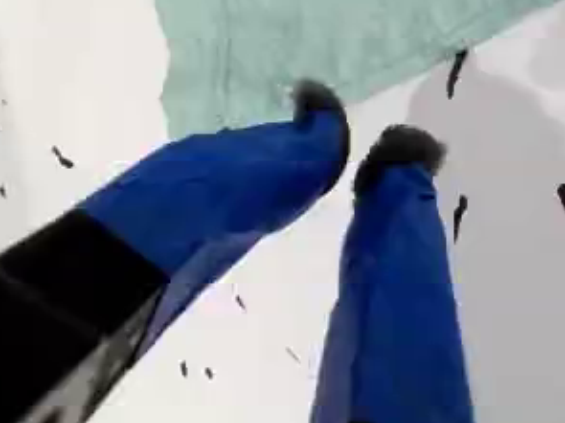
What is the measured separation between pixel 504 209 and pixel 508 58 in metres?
0.025

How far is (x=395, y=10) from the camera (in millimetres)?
172

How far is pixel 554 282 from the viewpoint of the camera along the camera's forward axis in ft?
0.491

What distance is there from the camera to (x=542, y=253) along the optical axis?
151 millimetres

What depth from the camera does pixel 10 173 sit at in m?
0.278

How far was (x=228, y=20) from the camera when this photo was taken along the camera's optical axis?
0.206m

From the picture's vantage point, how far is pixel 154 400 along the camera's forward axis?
23.1 cm

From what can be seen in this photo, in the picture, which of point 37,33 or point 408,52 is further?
point 37,33

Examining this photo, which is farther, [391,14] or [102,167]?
[102,167]

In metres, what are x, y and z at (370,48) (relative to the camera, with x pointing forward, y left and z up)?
(0.176, -0.017, 0.031)

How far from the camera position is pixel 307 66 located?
0.188 m

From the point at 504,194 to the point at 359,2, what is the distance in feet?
0.162

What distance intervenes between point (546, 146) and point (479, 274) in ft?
0.083

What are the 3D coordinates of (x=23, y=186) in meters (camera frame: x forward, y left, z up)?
(0.274, 0.072, 0.007)

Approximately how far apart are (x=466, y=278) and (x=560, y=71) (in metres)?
0.039

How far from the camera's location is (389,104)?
0.562 ft

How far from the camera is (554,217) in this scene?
14.9cm

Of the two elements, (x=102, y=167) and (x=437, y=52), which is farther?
(x=102, y=167)

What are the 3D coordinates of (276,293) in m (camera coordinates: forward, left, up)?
(0.200, 0.001, -0.018)
